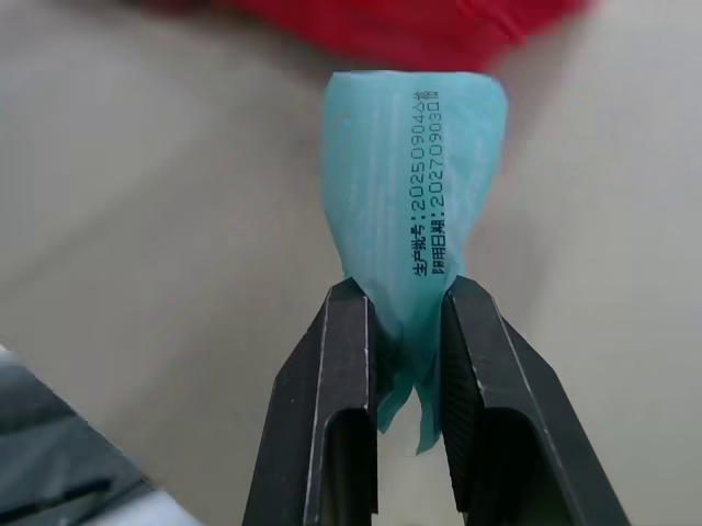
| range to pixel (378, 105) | 95 mm |
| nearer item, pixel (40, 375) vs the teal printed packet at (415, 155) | the teal printed packet at (415, 155) |
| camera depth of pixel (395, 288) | 80 mm |
